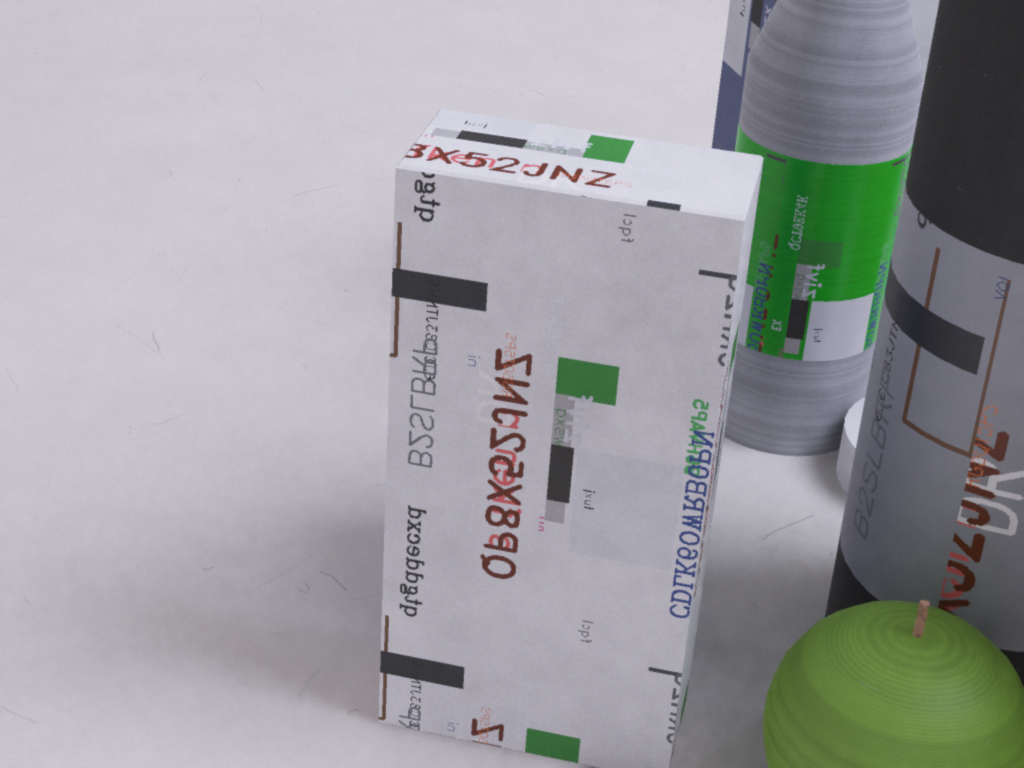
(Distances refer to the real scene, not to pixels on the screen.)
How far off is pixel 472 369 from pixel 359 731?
124 millimetres

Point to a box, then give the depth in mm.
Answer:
[556,431], 452 mm

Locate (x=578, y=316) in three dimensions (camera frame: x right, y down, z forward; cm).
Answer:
(1.6, -1.6, 43.5)

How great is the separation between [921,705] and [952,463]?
69mm

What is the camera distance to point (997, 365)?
457mm

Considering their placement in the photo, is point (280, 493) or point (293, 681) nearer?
point (293, 681)

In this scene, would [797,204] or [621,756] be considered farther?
[797,204]

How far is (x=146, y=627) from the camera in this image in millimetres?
545

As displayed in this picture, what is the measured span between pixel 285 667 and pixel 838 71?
259mm

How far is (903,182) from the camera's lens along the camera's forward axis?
0.62 metres

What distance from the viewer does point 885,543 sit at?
504mm

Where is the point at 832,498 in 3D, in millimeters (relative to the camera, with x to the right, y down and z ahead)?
(113, 40, 630)

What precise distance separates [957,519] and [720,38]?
61.6 cm

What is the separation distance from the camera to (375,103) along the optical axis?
928mm

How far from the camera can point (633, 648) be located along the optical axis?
47.9cm

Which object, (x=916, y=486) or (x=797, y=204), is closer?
(x=916, y=486)

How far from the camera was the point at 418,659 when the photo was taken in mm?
498

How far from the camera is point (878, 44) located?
0.58 metres
